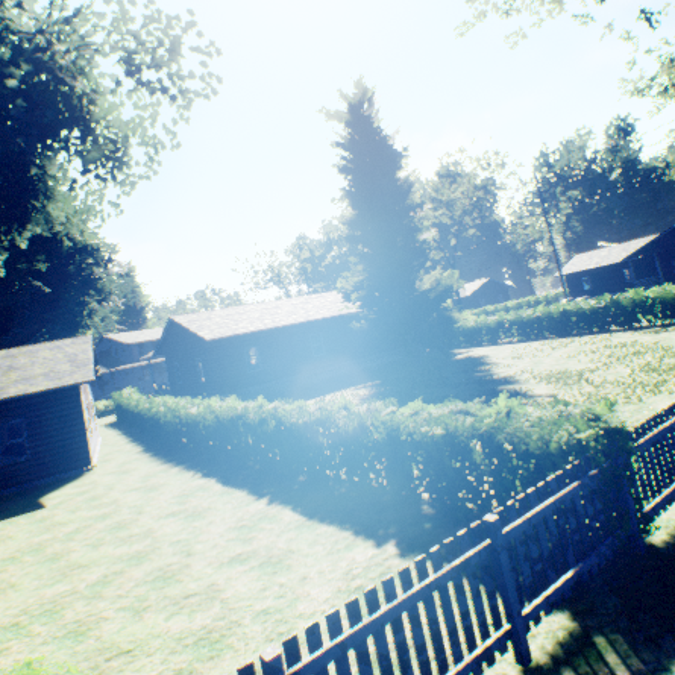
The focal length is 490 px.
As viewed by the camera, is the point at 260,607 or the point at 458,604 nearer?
the point at 458,604

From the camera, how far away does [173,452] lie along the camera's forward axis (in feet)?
66.1

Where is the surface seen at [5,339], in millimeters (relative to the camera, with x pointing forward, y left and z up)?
(37758, 26384, 30)

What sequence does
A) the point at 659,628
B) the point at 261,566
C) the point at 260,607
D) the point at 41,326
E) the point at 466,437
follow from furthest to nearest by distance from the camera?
the point at 41,326 → the point at 261,566 → the point at 466,437 → the point at 260,607 → the point at 659,628

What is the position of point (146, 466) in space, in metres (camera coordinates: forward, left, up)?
(18.52, 7.18, -4.72)

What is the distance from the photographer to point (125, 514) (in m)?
12.9

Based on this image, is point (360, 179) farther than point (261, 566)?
Yes

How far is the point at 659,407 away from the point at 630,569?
7867 millimetres

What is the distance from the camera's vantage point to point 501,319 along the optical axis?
36800 mm

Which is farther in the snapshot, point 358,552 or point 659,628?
point 358,552

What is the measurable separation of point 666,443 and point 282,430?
8.18 meters

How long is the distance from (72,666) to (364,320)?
32868 millimetres

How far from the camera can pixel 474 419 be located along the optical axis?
8.33 metres

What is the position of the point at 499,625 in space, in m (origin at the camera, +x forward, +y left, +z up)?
(5.09, -1.56, -2.75)

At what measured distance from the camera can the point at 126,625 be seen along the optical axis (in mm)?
7365

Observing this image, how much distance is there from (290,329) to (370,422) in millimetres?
23162

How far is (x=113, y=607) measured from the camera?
7997 mm

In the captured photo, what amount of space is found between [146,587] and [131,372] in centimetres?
7126

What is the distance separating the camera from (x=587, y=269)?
2345 inches

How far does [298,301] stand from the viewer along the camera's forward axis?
37.9 metres

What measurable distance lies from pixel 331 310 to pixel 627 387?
2199 cm

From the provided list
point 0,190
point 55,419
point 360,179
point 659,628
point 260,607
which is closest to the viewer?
point 659,628

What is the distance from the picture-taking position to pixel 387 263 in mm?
31849
